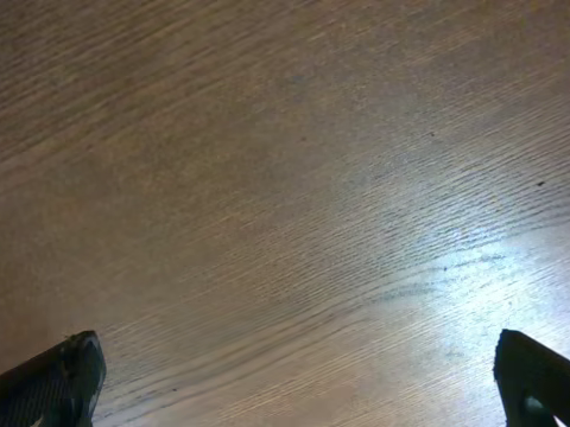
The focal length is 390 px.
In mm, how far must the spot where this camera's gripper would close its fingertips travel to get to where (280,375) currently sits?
178

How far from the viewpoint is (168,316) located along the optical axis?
0.768 ft

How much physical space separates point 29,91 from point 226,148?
9.9 cm

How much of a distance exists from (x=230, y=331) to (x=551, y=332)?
22.5cm

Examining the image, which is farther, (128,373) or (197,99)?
(128,373)

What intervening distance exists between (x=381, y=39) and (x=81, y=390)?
0.194 meters

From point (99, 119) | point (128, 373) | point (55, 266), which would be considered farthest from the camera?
point (128, 373)

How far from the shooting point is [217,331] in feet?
0.791

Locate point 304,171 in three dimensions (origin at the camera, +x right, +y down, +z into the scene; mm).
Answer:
(11, -23, 214)

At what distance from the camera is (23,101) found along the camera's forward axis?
7.43 inches

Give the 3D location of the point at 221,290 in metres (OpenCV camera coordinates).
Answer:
(-0.038, 0.046, 0.232)

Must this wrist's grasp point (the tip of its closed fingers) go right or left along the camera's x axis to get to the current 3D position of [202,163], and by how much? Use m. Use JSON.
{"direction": "left", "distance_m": 0.045}

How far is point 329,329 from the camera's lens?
0.249 m

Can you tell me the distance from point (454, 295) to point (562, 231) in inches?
3.14

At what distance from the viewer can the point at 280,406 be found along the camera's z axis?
10.44 inches

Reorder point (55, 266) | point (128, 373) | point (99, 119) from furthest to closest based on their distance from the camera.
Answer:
1. point (128, 373)
2. point (55, 266)
3. point (99, 119)

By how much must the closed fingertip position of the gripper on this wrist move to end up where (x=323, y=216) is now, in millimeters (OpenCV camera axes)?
(21, -33, 129)

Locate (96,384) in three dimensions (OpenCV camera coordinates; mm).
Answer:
(-46, 42, 93)

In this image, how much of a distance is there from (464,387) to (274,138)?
0.227 m

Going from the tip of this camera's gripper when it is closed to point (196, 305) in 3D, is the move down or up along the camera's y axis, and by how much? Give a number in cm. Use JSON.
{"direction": "down", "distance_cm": 2.1}

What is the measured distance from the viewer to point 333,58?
0.645 feet

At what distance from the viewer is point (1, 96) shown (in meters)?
0.187

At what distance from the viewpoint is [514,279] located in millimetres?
251

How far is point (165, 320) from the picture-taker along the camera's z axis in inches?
9.26

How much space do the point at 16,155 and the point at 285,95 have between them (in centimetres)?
14.1

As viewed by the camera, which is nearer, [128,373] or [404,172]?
[404,172]

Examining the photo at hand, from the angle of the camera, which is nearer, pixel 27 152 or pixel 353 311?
pixel 27 152
